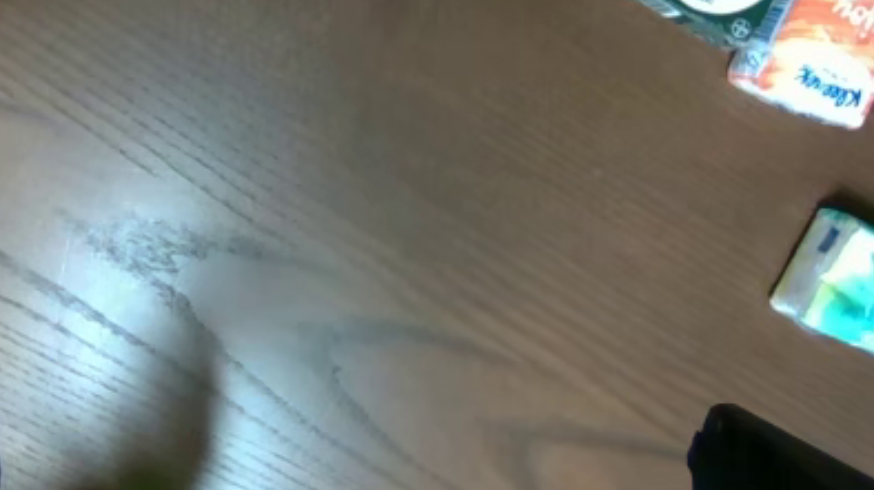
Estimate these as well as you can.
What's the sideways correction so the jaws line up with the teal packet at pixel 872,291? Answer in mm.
right by 238

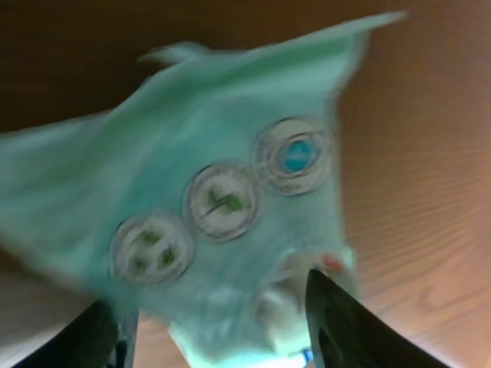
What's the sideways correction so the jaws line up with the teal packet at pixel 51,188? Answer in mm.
left by 35

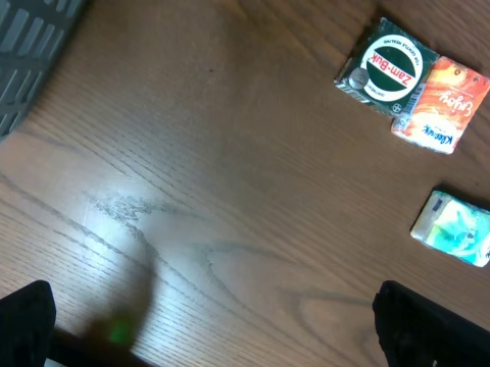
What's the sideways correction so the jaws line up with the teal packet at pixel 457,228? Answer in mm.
right by 238

